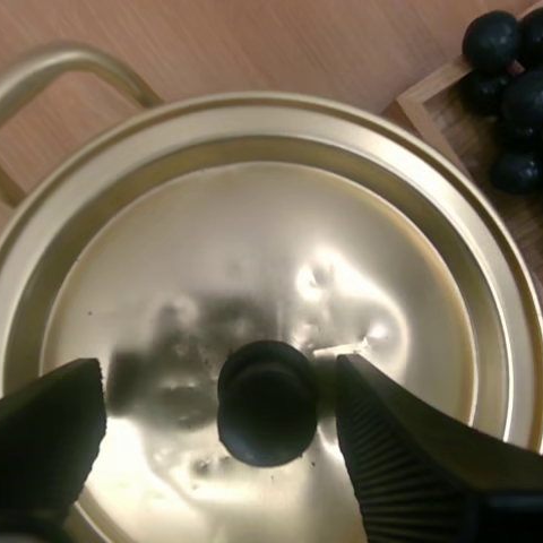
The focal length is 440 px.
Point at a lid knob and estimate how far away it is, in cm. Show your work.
Pixel: (264, 403)
Endpoints: (268, 341), (268, 466)
Apparent span = 466 − 341 = 125 px
Real span ≈ 3.2 cm
Distance = focal length × real span / apparent span = 440 × 3.2 / 125 = 11.3 cm
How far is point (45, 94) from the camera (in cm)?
19.6
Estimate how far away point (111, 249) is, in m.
0.13
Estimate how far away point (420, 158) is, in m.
0.13
